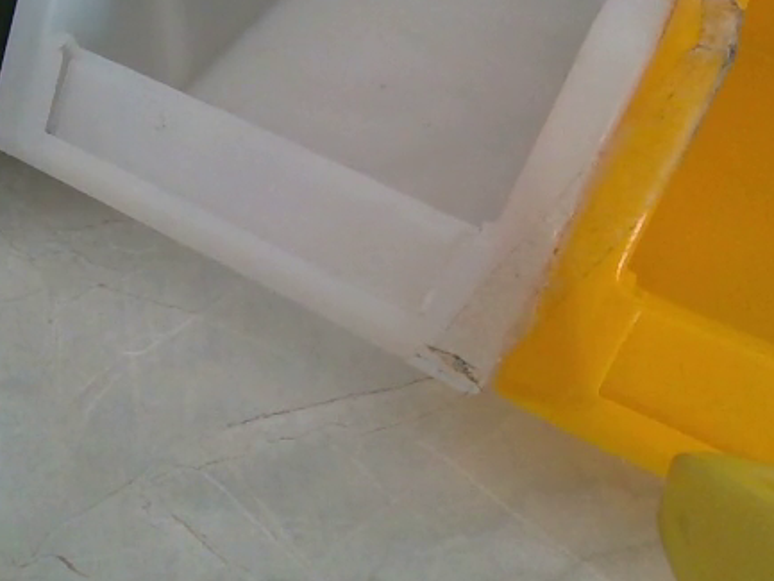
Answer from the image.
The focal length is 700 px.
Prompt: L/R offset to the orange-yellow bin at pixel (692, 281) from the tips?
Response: Laterally, the orange-yellow bin at pixel (692, 281) lies away from the gripper tips by 3.8 in to the right.

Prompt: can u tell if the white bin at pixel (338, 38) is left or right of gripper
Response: The white bin at pixel (338, 38) is positioned to the gripper's right.

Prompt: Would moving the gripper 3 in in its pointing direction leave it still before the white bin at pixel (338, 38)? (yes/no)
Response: yes

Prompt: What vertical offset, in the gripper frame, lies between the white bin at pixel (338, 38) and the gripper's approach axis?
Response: According to the wrist camera, the white bin at pixel (338, 38) sits relative to the claw's center line at 1.1 in up.

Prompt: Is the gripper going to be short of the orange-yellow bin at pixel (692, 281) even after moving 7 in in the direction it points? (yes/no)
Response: no

